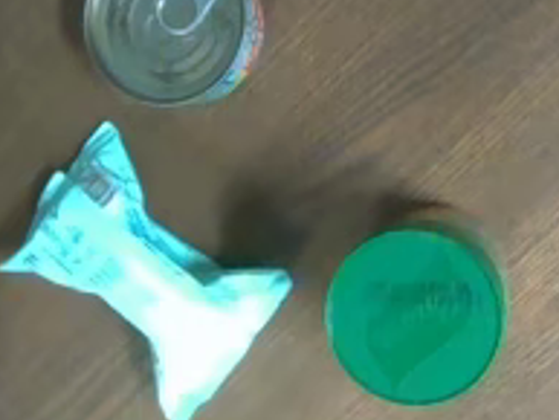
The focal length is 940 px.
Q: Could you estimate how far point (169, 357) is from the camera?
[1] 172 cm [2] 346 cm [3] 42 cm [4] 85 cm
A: 3
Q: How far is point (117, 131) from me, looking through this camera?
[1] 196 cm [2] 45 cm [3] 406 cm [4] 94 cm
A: 2
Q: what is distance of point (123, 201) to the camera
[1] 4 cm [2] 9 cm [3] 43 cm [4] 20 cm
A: 3
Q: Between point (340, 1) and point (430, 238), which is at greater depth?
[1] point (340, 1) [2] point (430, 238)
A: 1
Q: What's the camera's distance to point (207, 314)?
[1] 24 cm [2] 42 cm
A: 2
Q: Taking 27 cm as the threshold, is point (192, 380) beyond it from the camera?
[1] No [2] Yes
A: 2
